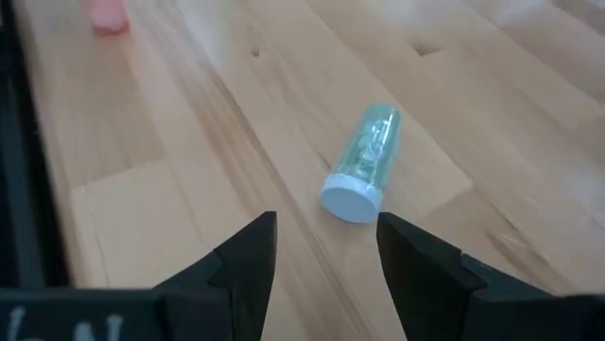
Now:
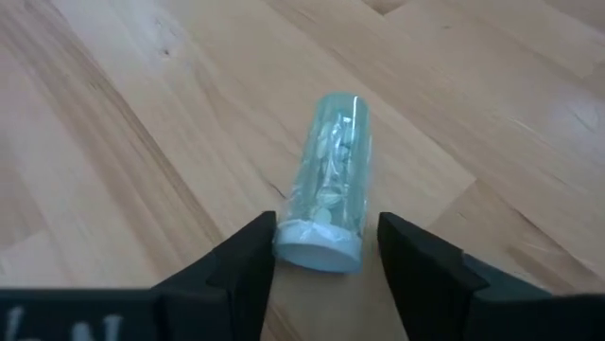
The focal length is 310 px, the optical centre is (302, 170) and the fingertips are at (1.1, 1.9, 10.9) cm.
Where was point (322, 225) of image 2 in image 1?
[356, 179]
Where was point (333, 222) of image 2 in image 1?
[364, 179]
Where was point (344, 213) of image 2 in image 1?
[372, 179]
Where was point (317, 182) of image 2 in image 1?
[355, 160]
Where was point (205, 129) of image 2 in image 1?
[279, 112]
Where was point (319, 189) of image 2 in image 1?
[356, 163]
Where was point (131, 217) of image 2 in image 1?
[225, 164]
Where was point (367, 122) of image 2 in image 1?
[398, 129]
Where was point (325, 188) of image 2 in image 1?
[361, 164]
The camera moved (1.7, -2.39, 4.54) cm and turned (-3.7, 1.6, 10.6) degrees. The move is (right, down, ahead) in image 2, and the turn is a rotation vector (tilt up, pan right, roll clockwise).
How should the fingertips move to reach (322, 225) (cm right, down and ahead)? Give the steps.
Match in image 1: (356, 179)
Lens distortion: small
With the camera's turn undone = (356, 179) rotated by (3.7, -1.6, -10.6) degrees = (346, 150)
Parallax in y = 150 - 225 = -75 px
Pixels from centre = 150 - 170 = -20 px
Depth = (focal length * move down - pixels from centre * move ahead) / parallax = (310 * (-2.39) - (-20) * 4.54) / (-75) = (-740.9 - (-90.8)) / (-75) = -650.1 / (-75) = 8.7 cm
Right of the camera = (x - centre x) * depth / focal length = (322 - 302) * 8.7 / 310 = 0.6 cm
Down from the camera = (y - centre y) * depth / focal length = (225 - 170) * 8.7 / 310 = 1.5 cm
From the fingertips = (right, down, depth) - fingertips = (0.6, 1.5, 8.7) - (1.1, 1.9, 10.9) = (-0.5, -0.4, -2.2) cm
If I closed now, would that point be between the fingertips? maybe
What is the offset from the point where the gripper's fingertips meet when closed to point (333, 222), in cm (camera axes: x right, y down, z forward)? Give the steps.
Match in image 1: (364, 179)
Lens distortion: small
With the camera's turn undone = (364, 179) rotated by (3.7, -1.6, -10.6) degrees = (354, 148)
Parallax in y = 148 - 222 = -74 px
Pixels from centre = 148 - 170 = -22 px
Depth = (focal length * move down - pixels from centre * move ahead) / parallax = (310 * (-2.39) - (-22) * 4.54) / (-74) = (-740.9 - (-99.88)) / (-74) = -641.02 / (-74) = 8.7 cm
Right of the camera = (x - centre x) * depth / focal length = (333 - 302) * 8.7 / 310 = 0.9 cm
Down from the camera = (y - centre y) * depth / focal length = (222 - 170) * 8.7 / 310 = 1.5 cm
From the fingertips = (right, down, depth) - fingertips = (0.9, 1.5, 8.7) - (1.1, 1.9, 10.9) = (-0.2, -0.4, -2.2) cm
If I closed now, would that point be between the fingertips? maybe
